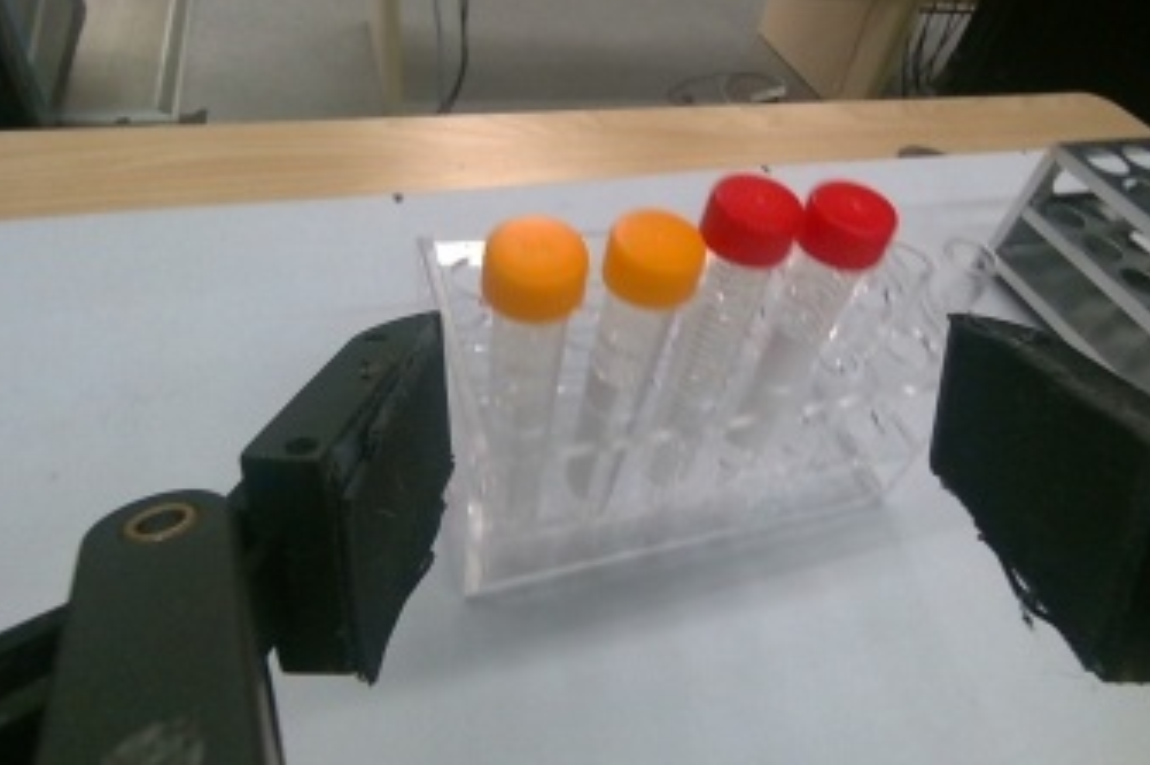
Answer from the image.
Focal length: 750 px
Measured across, the red cap at pixel [755, 211] comes to 0.020 m.
The distance separating the red cap at pixel [755, 211] and the orange-capped tube at pixel [531, 277] is roughly 0.050 m.
From the viewpoint of this photo, the orange-capped tube at pixel [531, 277] is 0.146 m away.
